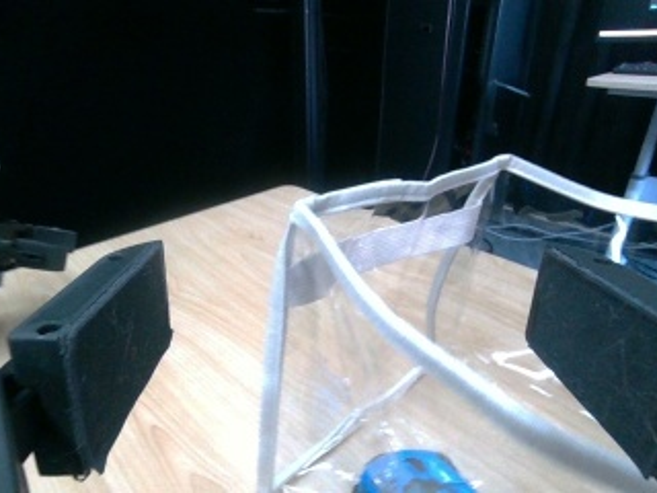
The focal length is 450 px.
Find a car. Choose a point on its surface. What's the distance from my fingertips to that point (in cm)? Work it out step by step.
Where the fingertips would meet: at (338, 272), depth ≈ 11.2 cm
Car: at (407, 473), depth ≈ 29.1 cm
Forward = object depth - fingertip depth = 29.1 - 11.2 = 17.9 cm
Right of the fingertips ≈ 5.9 cm
Down from the fingertips ≈ 14.2 cm
Straight-line distance = sqrt(forward^2 + right^2 + down^2) = sqrt(17.9^2 + 5.9^2 + 14.2^2) = 23.6 cm
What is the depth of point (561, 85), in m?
1.924
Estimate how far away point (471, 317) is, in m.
0.482
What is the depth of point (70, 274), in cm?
57.6
